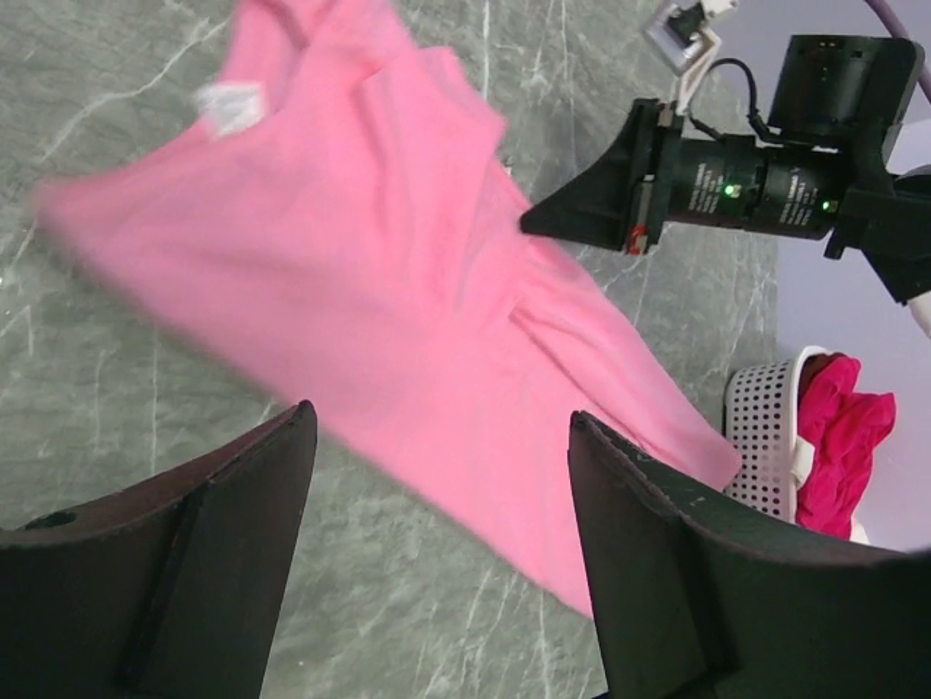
Query: If we only count the gripper's forward direction, how far is the white care label at (230, 105) from the fingertips? In m, please. Roughly is fine.
Result: 0.20 m from the fingertips.
Query: teleop check: sideways distance from claw to the white care label at (230, 105)? In m, please. Roughly is fine.
Result: 0.11 m left, more or less.
